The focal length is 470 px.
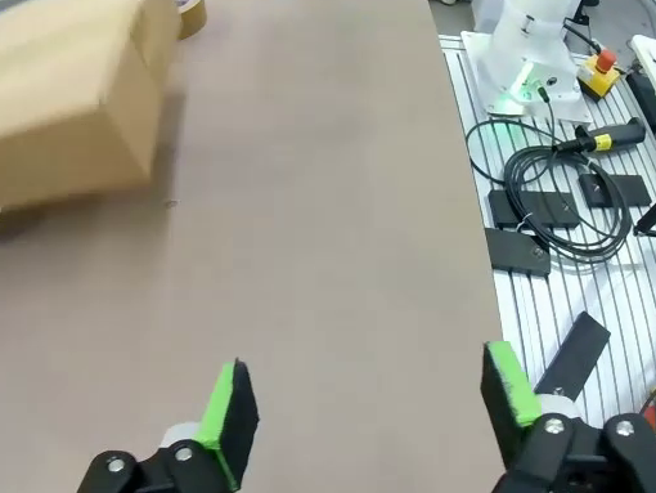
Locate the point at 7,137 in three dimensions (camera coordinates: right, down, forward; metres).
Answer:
(-0.263, -0.087, 0.309)

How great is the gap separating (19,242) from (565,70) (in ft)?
3.035

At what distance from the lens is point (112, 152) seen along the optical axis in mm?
351

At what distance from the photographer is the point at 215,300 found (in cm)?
45.6

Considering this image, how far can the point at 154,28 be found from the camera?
1.353ft

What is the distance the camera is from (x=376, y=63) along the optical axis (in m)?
0.627

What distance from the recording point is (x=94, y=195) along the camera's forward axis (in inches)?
19.91

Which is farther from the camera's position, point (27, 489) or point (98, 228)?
point (98, 228)

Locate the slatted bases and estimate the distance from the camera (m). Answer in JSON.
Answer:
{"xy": [634, 321], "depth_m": 0.620}

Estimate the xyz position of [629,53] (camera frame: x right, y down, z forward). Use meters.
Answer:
(1.845, -1.169, 2.250)

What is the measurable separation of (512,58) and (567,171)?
22.6cm

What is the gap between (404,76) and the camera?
617 millimetres

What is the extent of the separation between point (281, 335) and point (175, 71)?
410mm

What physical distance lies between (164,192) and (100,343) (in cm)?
18.6

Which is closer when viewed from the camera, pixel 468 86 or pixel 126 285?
pixel 126 285

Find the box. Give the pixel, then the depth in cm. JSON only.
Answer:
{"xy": [53, 86], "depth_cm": 32.2}

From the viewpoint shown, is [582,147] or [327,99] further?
[582,147]

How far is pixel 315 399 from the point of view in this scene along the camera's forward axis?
416mm

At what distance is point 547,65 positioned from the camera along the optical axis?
73.7cm
